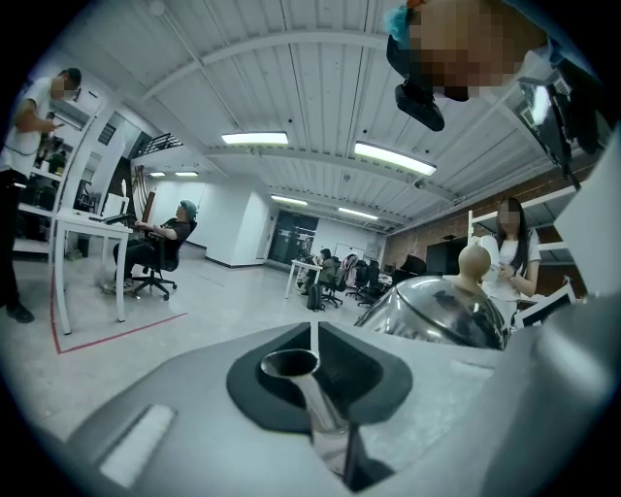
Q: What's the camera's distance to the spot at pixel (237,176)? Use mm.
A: 3921mm
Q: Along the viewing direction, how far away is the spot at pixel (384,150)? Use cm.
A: 158.4cm
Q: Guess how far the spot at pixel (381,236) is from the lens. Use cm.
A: 476.0cm
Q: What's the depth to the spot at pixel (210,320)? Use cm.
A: 125.2cm
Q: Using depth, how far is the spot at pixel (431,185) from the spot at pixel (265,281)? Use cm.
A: 428.4cm
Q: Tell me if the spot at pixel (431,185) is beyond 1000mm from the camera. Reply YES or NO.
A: YES
